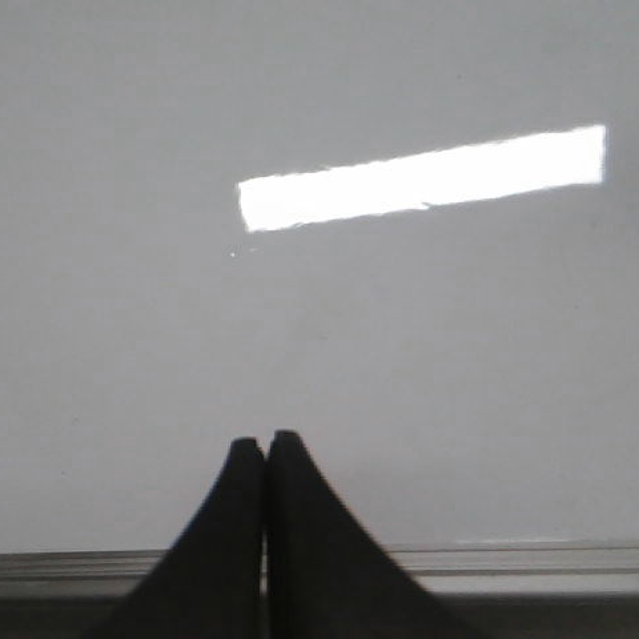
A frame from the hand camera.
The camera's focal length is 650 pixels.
Q: My fingers vs the bare board near (39, 266): how far apart, left to right? [inches] Number only. Use signs: + is right.
A: -4.4
Q: Is the rail near (557, 566) at a distance of less than 10 inches from the tips of the gripper fingers? Write 1 for yes and 0 for no.
A: 1
